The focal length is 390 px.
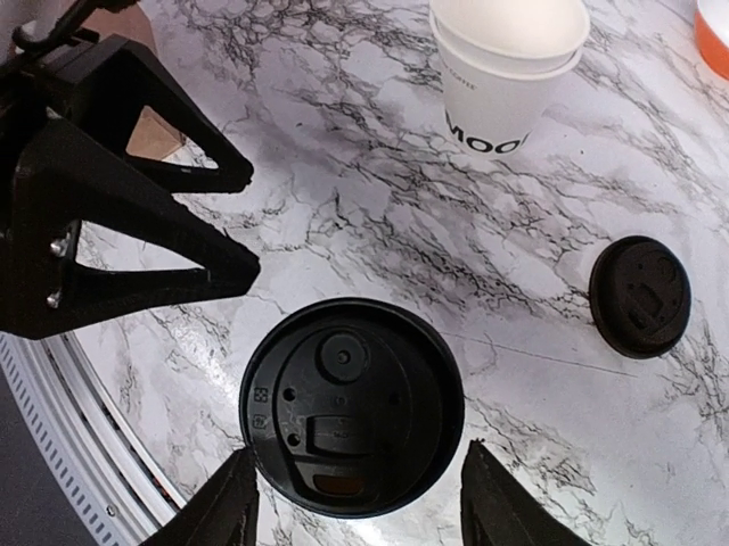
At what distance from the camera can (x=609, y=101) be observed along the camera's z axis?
27.3cm

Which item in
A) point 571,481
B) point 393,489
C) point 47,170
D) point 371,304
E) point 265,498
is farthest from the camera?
point 265,498

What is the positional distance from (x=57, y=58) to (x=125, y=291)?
78 millimetres

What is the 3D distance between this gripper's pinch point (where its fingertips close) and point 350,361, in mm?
48

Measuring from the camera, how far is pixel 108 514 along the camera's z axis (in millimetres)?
250

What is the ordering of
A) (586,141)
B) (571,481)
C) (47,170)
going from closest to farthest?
(47,170)
(571,481)
(586,141)

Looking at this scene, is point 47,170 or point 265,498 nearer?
point 47,170

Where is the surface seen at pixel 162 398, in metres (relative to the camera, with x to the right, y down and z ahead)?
(-0.150, 0.100, 0.269)

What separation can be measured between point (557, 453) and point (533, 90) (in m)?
0.224

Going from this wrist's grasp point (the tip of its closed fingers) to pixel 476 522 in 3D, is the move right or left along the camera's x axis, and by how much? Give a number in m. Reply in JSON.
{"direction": "right", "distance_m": 0.029}

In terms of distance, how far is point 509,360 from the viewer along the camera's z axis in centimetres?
24.0

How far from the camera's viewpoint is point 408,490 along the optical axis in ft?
0.403

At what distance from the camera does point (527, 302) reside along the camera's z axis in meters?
0.247

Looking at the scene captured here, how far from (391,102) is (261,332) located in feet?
0.679

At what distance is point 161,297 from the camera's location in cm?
11.2

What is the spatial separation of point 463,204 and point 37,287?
10.02 inches

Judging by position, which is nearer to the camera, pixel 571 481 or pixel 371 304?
pixel 371 304

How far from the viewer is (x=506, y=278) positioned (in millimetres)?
253

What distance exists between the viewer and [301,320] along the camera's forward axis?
0.485 feet

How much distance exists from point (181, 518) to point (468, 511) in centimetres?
7.0

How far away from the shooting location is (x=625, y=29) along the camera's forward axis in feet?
0.953

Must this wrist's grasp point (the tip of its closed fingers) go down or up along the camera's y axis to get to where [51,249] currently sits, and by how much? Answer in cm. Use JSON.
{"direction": "up", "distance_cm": 5.7}

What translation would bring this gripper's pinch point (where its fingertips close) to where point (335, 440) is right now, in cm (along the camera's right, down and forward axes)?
(-0.8, 0.9, 3.7)

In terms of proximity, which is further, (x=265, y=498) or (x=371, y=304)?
(x=265, y=498)

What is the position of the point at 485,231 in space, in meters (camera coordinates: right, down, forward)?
(0.091, -0.027, 0.263)

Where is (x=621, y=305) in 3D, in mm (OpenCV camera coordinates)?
(172, 23, 214)

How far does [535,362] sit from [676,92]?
0.997ft
